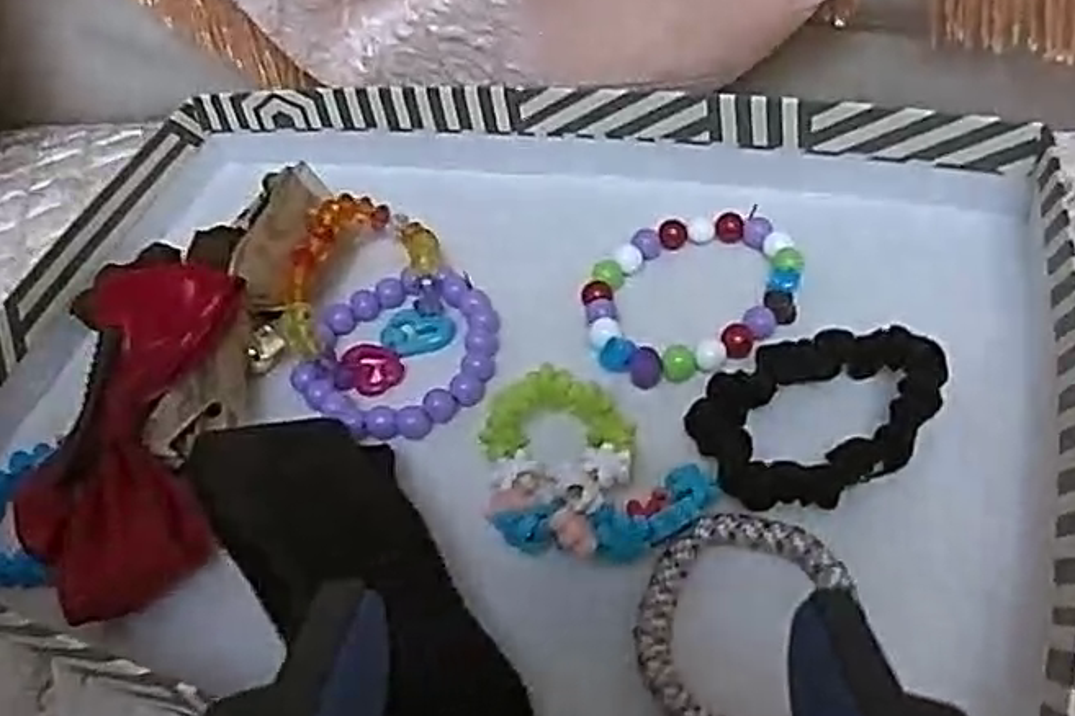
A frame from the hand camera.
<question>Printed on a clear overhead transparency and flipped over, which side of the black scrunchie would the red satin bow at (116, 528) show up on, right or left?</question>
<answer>Right</answer>
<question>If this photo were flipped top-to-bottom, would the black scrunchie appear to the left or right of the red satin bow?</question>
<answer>Right</answer>
